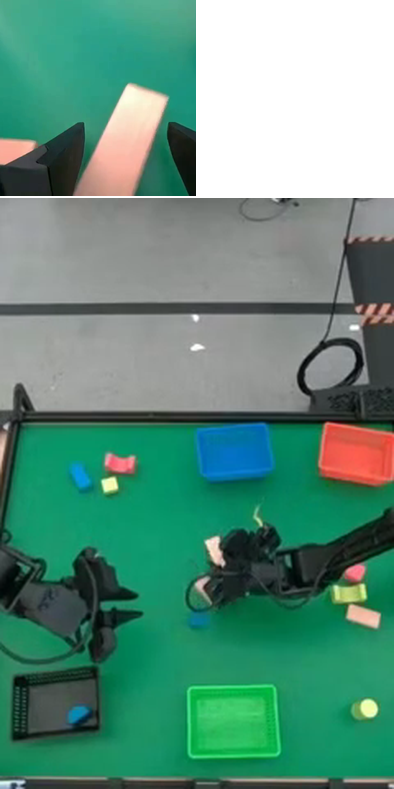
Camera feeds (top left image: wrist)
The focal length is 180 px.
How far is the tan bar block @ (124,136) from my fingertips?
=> 0.6 cm
